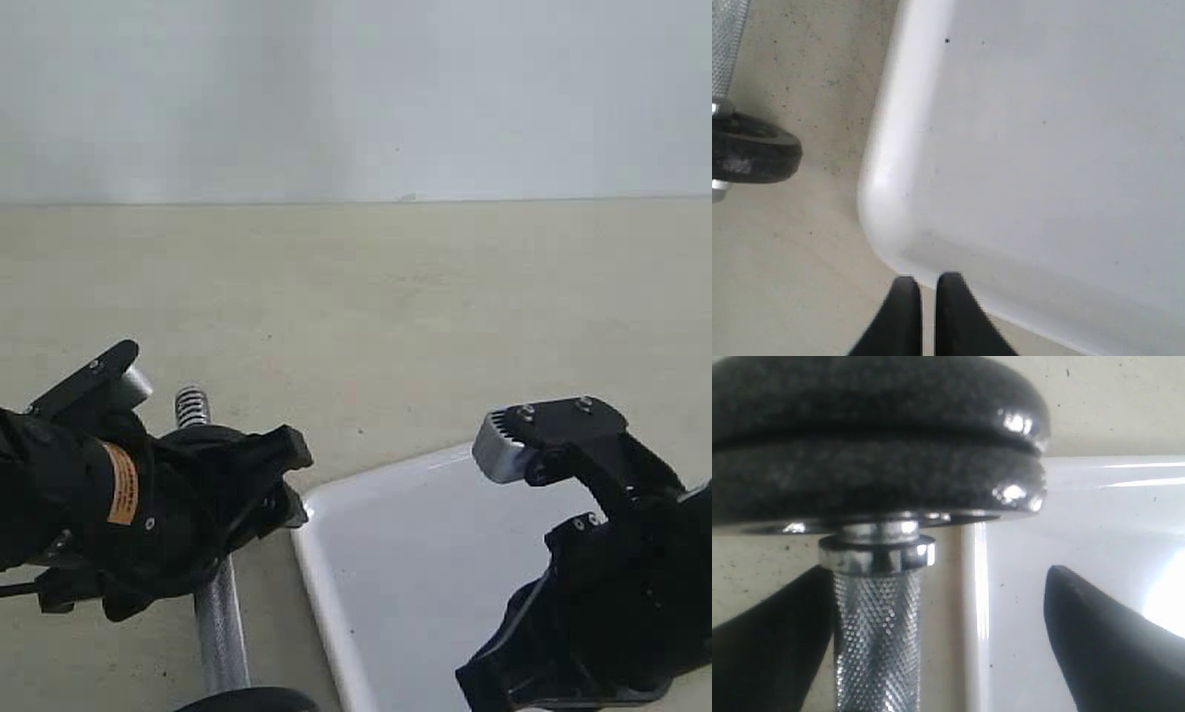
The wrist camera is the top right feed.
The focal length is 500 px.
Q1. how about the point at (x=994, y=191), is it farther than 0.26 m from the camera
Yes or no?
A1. no

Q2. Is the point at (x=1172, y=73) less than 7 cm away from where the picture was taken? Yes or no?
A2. no

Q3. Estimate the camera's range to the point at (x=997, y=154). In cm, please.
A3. 18.9

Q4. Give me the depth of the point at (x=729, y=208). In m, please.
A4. 0.246

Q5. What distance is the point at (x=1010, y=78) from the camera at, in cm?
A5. 18.7

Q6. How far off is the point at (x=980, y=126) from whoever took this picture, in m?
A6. 0.192

